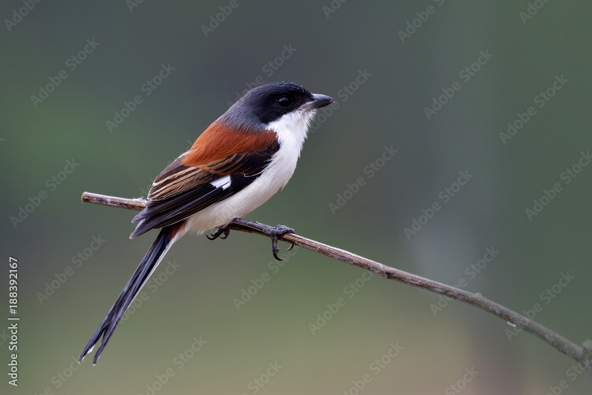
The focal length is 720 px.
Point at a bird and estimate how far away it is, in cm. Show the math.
Position in the image: (221, 179)
Edges: (79, 361), (303, 89)
Size in pixels = √((303 - 79)² + (361 - 89)²) = 352 px
Actual size ≈ 17.3 cm
Depth = focal length × actual size / size in pixels = 720 × 17.3 / 352 = 35.4 cm
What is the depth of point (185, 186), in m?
0.34
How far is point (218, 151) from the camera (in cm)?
35.3
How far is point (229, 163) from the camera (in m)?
0.35
